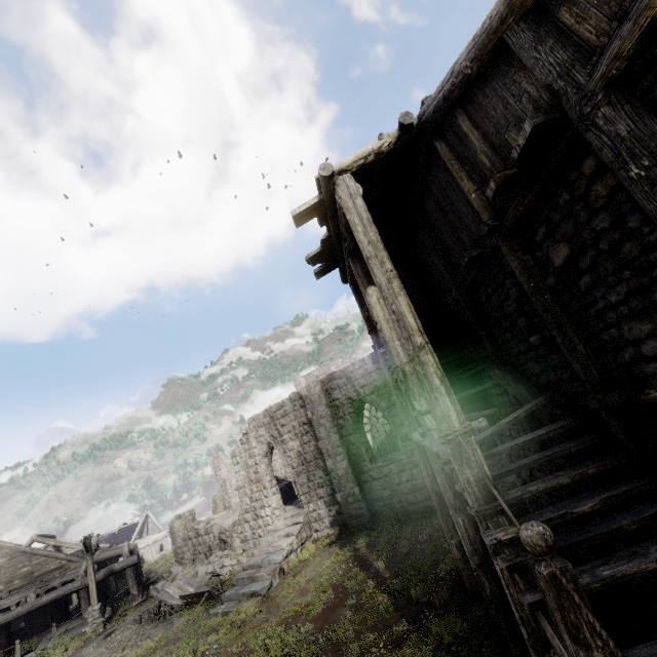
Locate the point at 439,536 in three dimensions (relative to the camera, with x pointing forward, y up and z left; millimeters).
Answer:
(12086, -7648, -4098)

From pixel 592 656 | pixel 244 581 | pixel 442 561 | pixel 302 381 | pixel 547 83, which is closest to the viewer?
pixel 592 656

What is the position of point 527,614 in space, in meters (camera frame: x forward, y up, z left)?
(4.07, -3.54, -2.46)

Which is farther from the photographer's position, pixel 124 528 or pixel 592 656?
pixel 124 528

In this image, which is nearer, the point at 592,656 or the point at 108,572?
the point at 592,656

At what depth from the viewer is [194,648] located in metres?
11.0

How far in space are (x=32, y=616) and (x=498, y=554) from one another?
29035 millimetres

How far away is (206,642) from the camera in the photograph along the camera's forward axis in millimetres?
11375

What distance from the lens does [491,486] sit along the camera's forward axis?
394cm

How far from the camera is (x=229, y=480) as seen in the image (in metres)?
27.0

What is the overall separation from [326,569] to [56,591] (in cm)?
1754

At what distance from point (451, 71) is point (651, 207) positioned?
372cm

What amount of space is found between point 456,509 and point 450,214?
607 centimetres

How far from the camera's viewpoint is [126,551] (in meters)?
21.5

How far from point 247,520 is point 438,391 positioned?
63.5ft

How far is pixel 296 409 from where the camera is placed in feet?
61.7

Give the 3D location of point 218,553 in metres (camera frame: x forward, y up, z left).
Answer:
(20.02, -13.73, 6.72)

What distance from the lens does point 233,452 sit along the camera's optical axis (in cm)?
2088

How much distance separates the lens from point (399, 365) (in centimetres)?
736

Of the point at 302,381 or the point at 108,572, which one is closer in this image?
the point at 108,572

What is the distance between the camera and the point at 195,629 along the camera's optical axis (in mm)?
12602

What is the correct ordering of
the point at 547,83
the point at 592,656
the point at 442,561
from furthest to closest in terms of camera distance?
the point at 442,561, the point at 547,83, the point at 592,656

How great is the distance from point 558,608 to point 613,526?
4.62 ft
